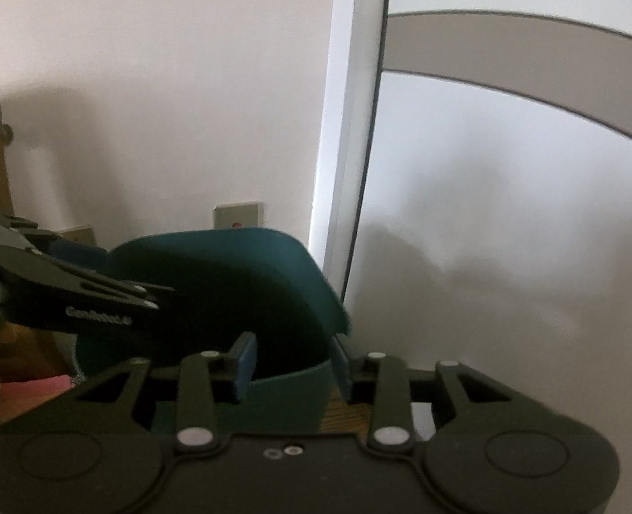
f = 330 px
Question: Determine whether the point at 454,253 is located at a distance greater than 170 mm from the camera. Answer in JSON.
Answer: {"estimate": true}

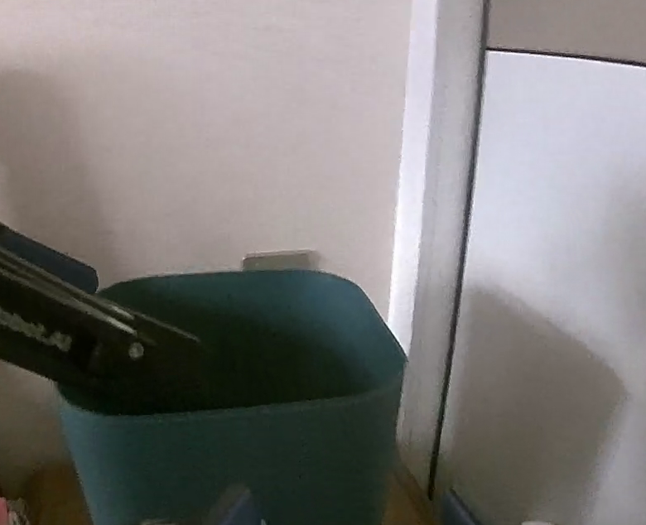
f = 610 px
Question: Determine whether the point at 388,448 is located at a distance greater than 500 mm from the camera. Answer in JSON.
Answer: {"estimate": false}

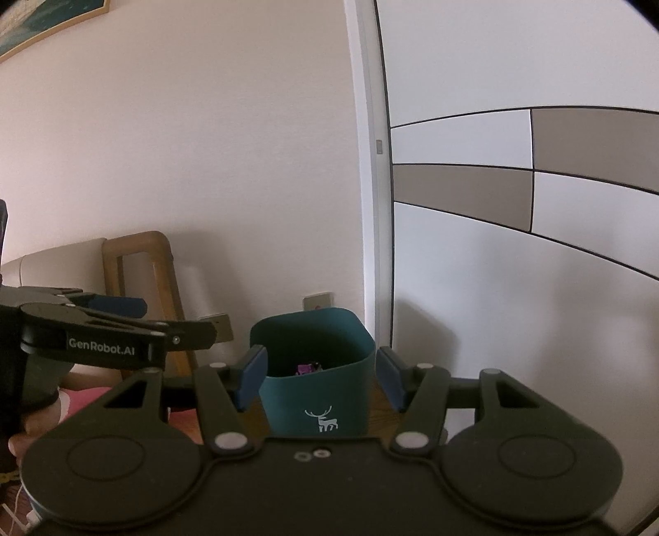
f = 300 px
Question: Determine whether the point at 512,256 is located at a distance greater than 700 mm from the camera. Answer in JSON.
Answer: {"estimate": false}

